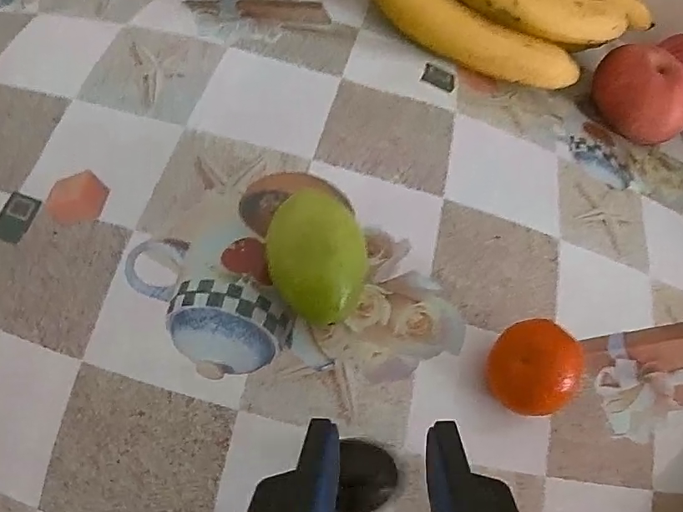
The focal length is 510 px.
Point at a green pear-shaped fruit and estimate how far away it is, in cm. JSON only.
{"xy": [314, 240], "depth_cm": 18.6}
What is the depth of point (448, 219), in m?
0.25
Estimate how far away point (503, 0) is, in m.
0.26
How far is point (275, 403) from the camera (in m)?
0.19
